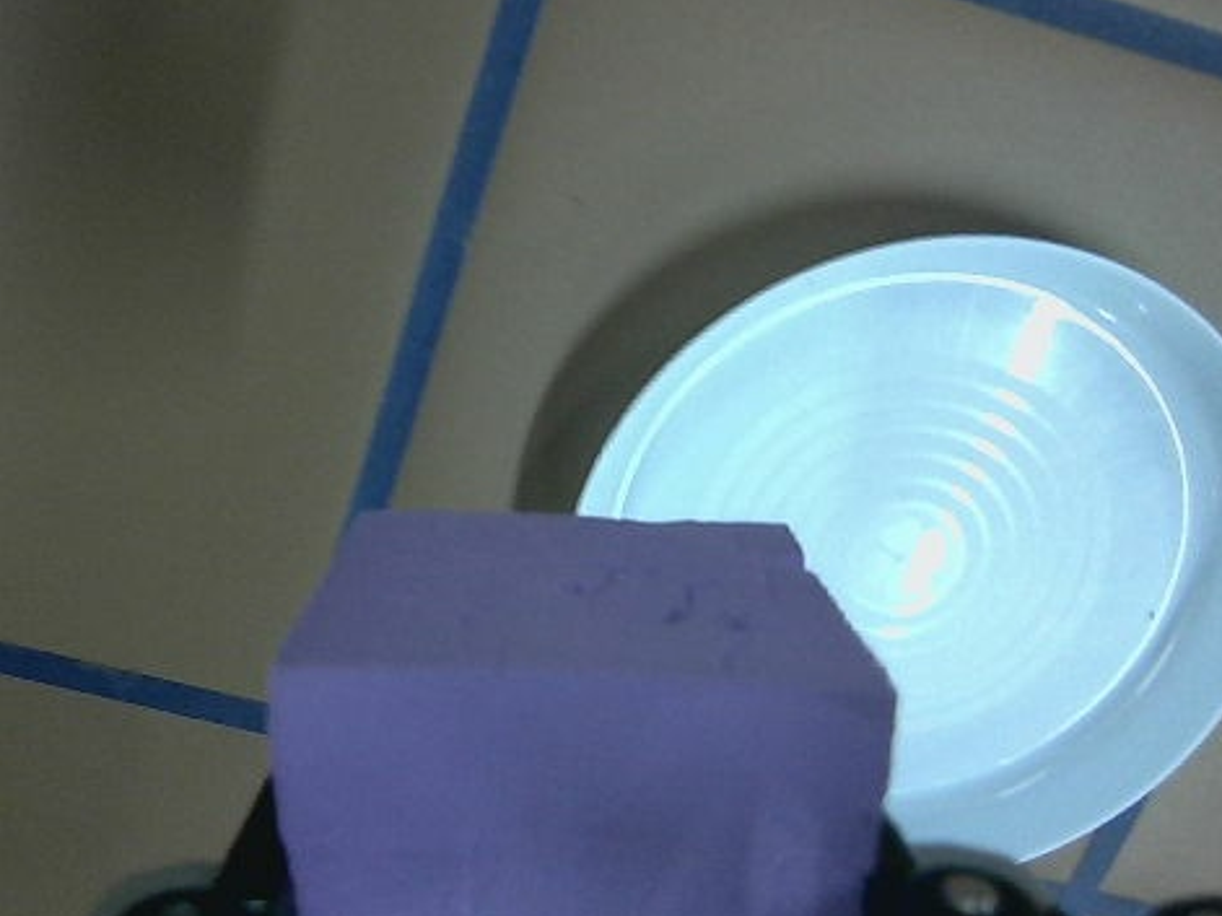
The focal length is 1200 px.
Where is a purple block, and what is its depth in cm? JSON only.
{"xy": [582, 753], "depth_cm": 12.0}
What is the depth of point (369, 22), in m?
0.283
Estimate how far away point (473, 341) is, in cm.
30.6
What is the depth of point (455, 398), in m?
0.310
